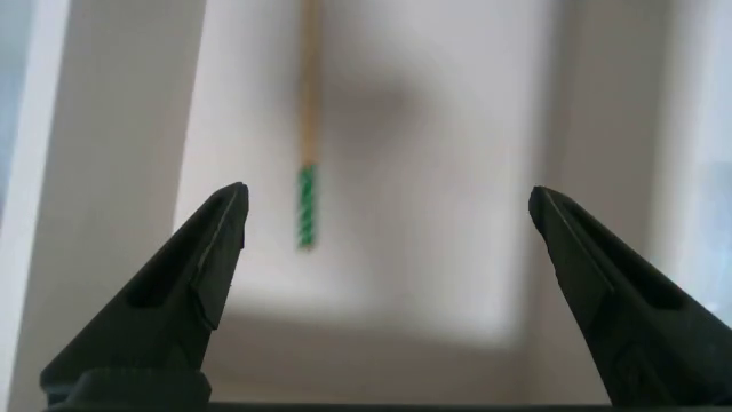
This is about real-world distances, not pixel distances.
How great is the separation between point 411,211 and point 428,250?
0.127 feet

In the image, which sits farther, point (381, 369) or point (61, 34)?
point (381, 369)

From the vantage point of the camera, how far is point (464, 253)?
1.110 feet

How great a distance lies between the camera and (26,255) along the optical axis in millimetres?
209

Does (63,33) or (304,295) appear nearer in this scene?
(63,33)

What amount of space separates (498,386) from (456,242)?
5.29 inches

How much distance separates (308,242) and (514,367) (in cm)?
21.6

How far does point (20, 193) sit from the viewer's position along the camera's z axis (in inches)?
8.15

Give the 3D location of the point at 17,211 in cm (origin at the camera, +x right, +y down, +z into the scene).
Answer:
(-19.5, 0.2, 20.7)

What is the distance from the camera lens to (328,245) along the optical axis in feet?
1.147

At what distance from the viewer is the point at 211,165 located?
35.0cm

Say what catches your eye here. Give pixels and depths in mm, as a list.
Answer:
- chopsticks [305,172]: 345 mm

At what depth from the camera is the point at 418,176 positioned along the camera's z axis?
0.342 m

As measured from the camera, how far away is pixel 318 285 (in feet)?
1.144

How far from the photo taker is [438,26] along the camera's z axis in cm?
32.1

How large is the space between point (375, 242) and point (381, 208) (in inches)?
1.22

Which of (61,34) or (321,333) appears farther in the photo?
(321,333)

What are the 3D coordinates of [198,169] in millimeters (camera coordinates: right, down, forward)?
(-157, -35, 350)
